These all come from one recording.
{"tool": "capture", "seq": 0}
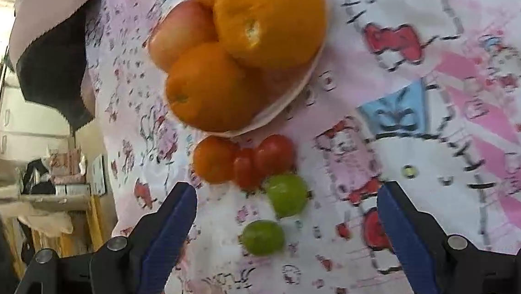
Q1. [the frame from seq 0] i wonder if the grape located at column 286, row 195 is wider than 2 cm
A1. yes

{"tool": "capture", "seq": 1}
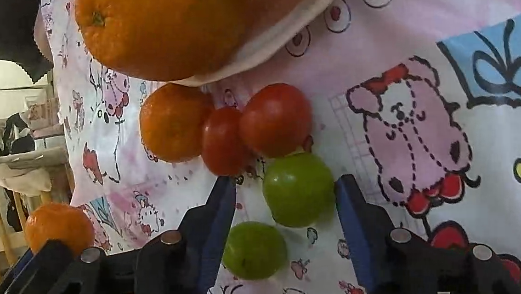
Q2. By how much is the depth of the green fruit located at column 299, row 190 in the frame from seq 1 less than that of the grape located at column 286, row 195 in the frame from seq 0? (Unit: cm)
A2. 9.5

